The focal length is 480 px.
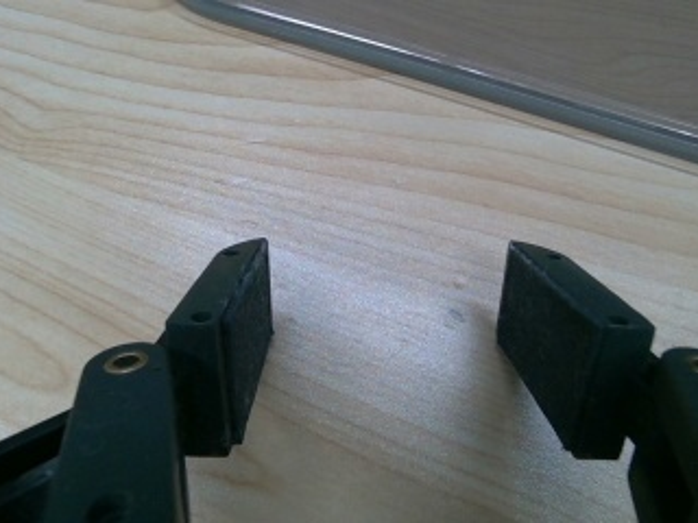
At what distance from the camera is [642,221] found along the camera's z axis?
0.121m

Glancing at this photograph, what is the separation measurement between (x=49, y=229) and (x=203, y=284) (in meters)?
0.072

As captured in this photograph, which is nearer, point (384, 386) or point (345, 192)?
point (384, 386)

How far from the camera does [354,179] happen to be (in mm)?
127

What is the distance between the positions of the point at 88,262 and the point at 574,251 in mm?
119

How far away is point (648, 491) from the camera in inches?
2.48

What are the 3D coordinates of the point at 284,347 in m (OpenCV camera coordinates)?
(-0.014, 0.019, 0.104)

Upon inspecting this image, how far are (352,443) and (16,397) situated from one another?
0.071 meters

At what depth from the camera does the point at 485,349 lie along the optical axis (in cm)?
10.4

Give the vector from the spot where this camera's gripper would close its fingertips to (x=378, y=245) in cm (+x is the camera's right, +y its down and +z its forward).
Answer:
(-0.1, -1.0, 0.5)

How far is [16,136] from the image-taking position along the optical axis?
136 millimetres

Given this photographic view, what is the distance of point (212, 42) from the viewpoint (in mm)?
156

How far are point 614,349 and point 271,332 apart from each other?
0.068m

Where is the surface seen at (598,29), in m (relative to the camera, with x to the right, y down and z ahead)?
(0.083, -0.077, 0.156)

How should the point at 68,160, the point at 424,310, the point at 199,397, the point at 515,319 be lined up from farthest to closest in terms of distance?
the point at 68,160, the point at 424,310, the point at 515,319, the point at 199,397

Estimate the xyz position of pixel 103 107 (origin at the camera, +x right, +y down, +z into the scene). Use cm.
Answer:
(-7.4, -4.6, 14.1)

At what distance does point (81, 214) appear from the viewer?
12.2cm

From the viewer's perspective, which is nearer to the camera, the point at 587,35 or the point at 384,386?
the point at 384,386

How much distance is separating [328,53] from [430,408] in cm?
11.5

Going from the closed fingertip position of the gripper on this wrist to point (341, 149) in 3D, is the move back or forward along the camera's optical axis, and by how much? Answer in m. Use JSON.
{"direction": "forward", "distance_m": 0.021}

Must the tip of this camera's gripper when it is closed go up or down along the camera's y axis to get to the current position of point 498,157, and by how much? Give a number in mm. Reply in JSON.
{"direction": "up", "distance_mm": 35}

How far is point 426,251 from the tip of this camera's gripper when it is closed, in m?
0.014

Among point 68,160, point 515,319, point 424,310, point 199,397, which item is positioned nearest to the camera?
point 199,397

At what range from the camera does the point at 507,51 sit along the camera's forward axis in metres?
0.151

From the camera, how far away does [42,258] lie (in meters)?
0.116

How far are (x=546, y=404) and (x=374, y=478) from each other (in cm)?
3.6
